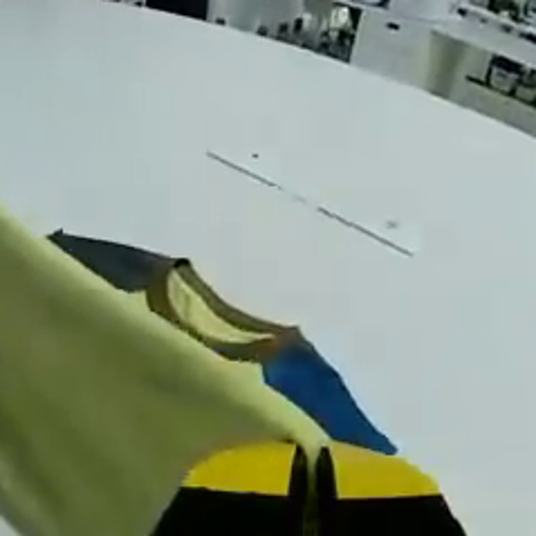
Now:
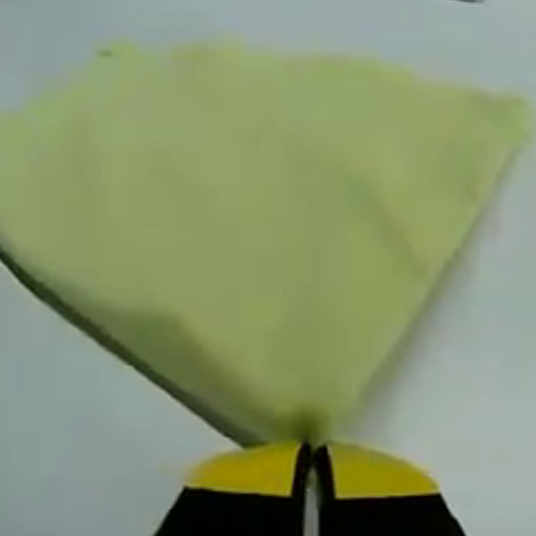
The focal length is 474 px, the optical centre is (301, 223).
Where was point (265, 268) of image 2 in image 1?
hidden
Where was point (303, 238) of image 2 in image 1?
hidden
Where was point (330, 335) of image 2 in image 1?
out of view
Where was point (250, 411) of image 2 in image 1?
out of view
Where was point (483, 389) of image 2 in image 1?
out of view
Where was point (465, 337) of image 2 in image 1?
out of view
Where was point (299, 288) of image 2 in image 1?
out of view
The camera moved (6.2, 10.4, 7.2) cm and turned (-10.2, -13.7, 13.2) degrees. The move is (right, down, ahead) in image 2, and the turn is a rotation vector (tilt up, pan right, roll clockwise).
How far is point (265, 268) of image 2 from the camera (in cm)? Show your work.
Same point in image 1: hidden, so can't triangulate
Depth by eye ≈ 16.9 cm
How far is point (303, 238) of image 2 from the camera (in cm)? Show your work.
Same point in image 1: hidden, so can't triangulate
Depth by eye ≈ 17.6 cm
